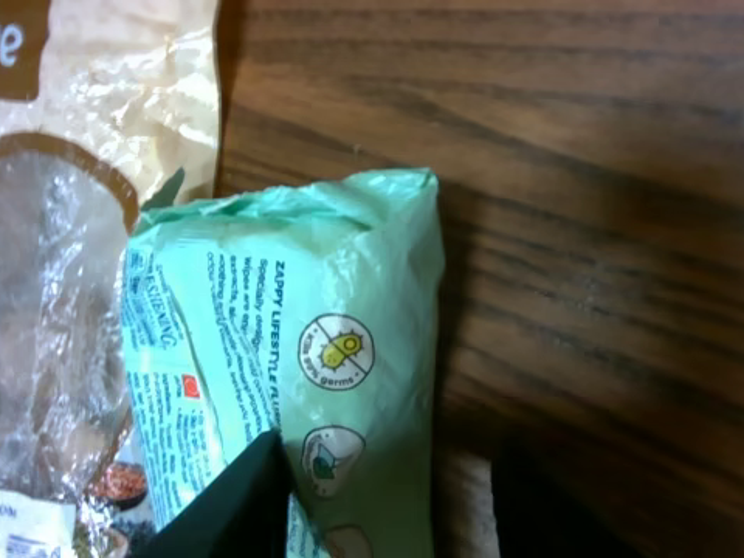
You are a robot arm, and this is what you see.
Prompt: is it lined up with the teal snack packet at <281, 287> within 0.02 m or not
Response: No

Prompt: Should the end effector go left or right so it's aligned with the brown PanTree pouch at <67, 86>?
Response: Left

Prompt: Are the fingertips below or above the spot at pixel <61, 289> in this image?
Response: Below

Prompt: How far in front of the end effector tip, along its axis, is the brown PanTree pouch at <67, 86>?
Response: 2.3 in

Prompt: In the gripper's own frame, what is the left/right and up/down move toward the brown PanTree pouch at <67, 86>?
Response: 3.3 in to the left, then 2.5 in up

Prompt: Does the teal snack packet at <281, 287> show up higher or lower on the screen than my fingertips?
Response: Higher

